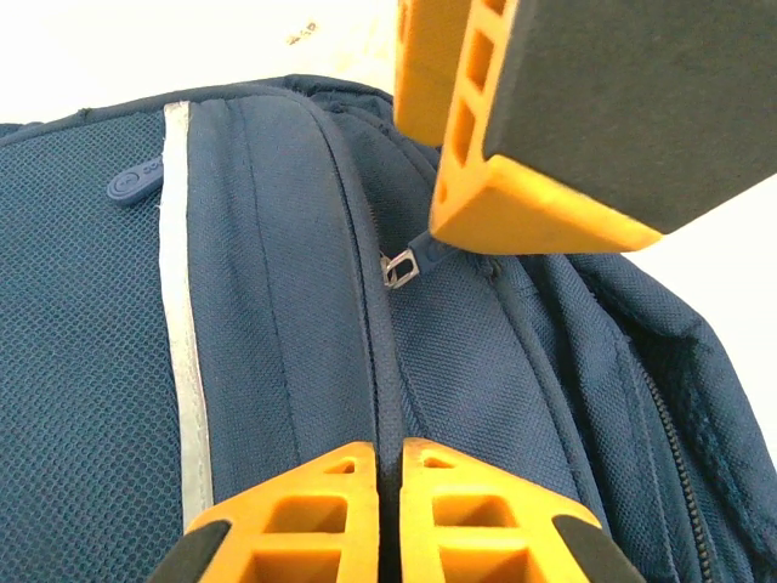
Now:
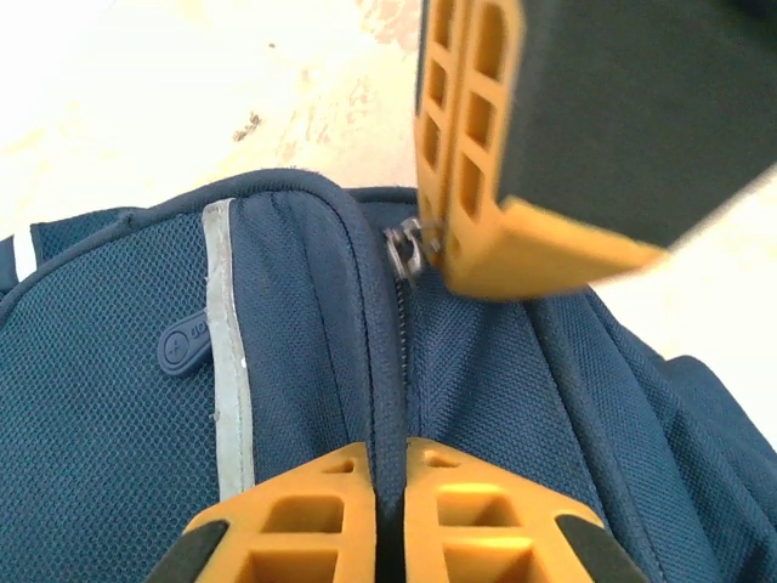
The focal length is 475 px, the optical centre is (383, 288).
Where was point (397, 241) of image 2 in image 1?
moved
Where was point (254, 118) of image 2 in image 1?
[310, 26]
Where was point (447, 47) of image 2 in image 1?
out of view
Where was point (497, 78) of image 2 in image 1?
moved
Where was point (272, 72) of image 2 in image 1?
out of view
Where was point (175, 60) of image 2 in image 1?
out of view
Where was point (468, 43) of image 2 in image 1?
out of view
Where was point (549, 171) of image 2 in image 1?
moved
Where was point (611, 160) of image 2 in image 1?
moved
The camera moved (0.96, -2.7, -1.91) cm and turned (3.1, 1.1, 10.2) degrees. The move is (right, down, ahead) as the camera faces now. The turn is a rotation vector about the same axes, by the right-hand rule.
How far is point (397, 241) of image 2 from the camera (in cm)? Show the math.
Same point in image 1: it moved, so can't triangulate
Estimated depth ≈ 10.2 cm
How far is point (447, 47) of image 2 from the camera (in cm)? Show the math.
Same point in image 1: out of view, so can't triangulate
Estimated depth ≈ 9.2 cm
